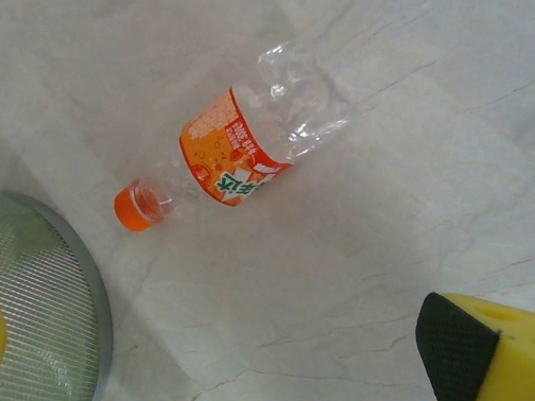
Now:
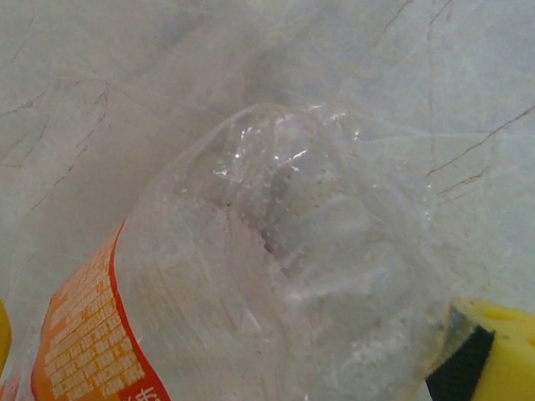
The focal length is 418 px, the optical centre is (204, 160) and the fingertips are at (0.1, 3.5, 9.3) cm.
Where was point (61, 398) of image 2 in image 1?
[195, 138]
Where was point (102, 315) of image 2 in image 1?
[224, 103]
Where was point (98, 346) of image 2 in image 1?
[219, 114]
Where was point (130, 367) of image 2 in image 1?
[232, 116]
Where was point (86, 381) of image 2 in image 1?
[210, 127]
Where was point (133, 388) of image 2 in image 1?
[231, 123]
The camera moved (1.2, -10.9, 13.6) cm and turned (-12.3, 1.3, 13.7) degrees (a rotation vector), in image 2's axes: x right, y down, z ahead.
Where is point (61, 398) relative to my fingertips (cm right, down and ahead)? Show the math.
Same point in image 1: (195, 138)
Lens distortion: small
Corrected for the turn = (195, 138) rotated by (12.3, -1.3, -13.7) degrees = (169, 50)
Parallax in y = 50 - 398 = -348 px
Pixels from centre = 50 - 160 = -110 px
Depth = (focal length × move down - pixels from centre × move ahead) / parallax = (418 × (-10.9) - (-110) × 13.6) / (-348) = (-4556.2 - (-1496)) / (-348) = -3060.2 / (-348) = 8.8 cm
Right of the camera = (x - centre x) × depth / focal length = (61 - 204) × 8.8 / 418 = -3.0 cm
Down from the camera = (y - centre y) × depth / focal length = (398 - 160) × 8.8 / 418 = 5.0 cm
Offset = (right, down, depth) - fingertips = (-3.0, 5.0, 8.8) - (0.1, 3.5, 9.3) = (-3.1, 1.5, -0.5) cm
Between the fingers? maybe
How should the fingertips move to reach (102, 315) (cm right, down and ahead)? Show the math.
Same point in image 1: (224, 103)
Lens distortion: small
Corrected for the turn = (224, 103) rotated by (12.3, -1.3, -13.7) degrees = (189, 6)
Parallax in y = 6 - 315 = -309 px
Pixels from centre = 6 - 160 = -154 px
Depth = (focal length × move down - pixels from centre × move ahead) / parallax = (418 × (-10.9) - (-154) × 13.6) / (-309) = (-4556.2 - (-2094.4)) / (-309) = -2461.8 / (-309) = 8.0 cm
Right of the camera = (x - centre x) × depth / focal length = (102 - 204) × 8.0 / 418 = -2.0 cm
Down from the camera = (y - centre y) × depth / focal length = (315 - 160) × 8.0 / 418 = 3.0 cm
Offset = (right, down, depth) - fingertips = (-2.0, 3.0, 8.0) - (0.1, 3.5, 9.3) = (-2.1, -0.5, -1.3) cm
Between the fingers? maybe
